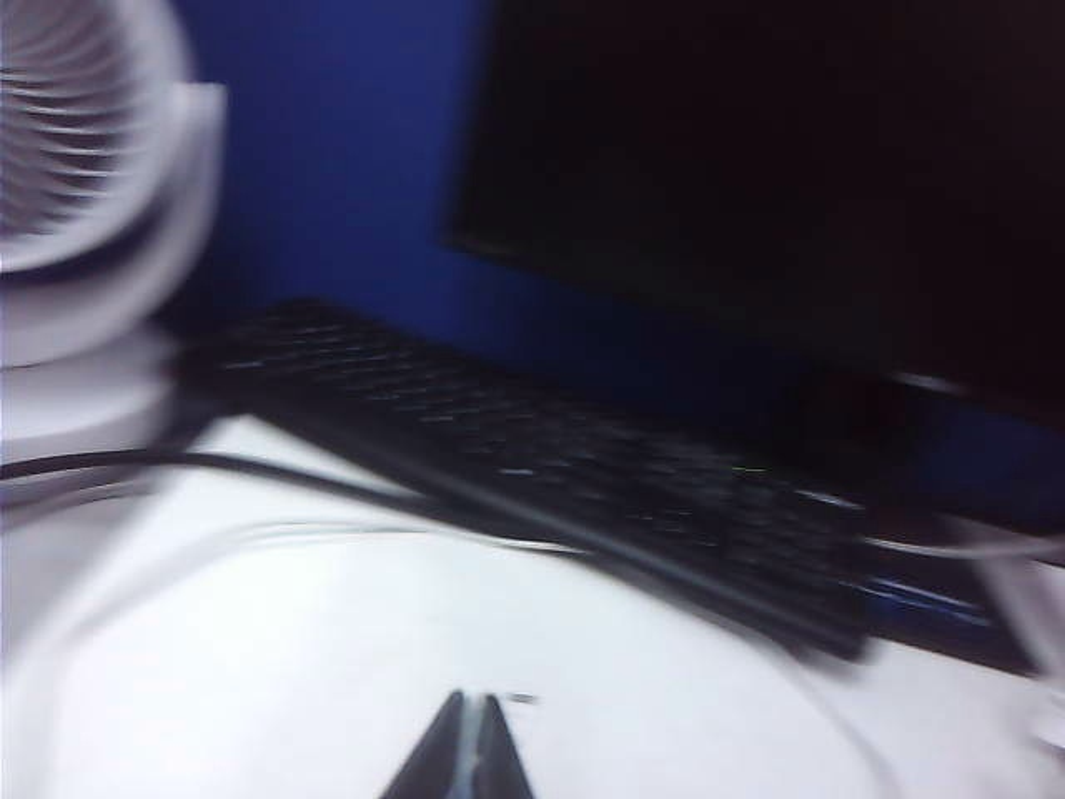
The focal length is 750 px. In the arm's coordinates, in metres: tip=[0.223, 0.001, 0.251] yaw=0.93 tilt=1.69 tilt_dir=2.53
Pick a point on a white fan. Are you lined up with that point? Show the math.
White fan: at (75, 185)
Spot straight below the gripper: below the picture
Error right in the picture ≈ -0.225 m
Error up in the picture ≈ 0.314 m
Picture right, in the arm's axes = (cos(yaw), sin(yaw)) = (cos(0.93), sin(0.93)) = (0.598, 0.802)
Picture up, in the arm's axes = (-sin(yaw), cos(yaw)) = (-0.802, 0.598)
Move = error right * picture right + error up * picture up = -0.225 * (0.598, 0.802) + 0.314 * (-0.802, 0.598) = (-0.386, 0.007) m
Target = tip + move = (0.223, 0.001) + (-0.386, 0.007) = (-0.163, 0.008) m
Distance to move = sqrt((-0.386)^2 + 0.007^2) = 0.386 m
Lined up (within 0.02 m)? 0.386 >= 0.02, so no
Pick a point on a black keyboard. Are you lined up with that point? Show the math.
Black keyboard: at (549, 458)
Spot straight below the gripper: below the picture
Error right in the picture ≈ 0.045 m
Error up in the picture ≈ 0.346 m
Picture right, in the arm's axes = (cos(yaw), sin(yaw)) = (cos(0.93), sin(0.93)) = (0.598, 0.802)
Picture up, in the arm's axes = (-sin(yaw), cos(yaw)) = (-0.802, 0.598)
Move = error right * picture right + error up * picture up = 0.045 * (0.598, 0.802) + 0.346 * (-0.802, 0.598) = (-0.251, 0.243) m
Target = tip + move = (0.223, 0.001) + (-0.251, 0.243) = (-0.028, 0.244) m
Distance to move = sqrt((-0.251)^2 + 0.243^2) = 0.349 m
Lined up (within 0.02 m)? 0.349 >= 0.02, so no
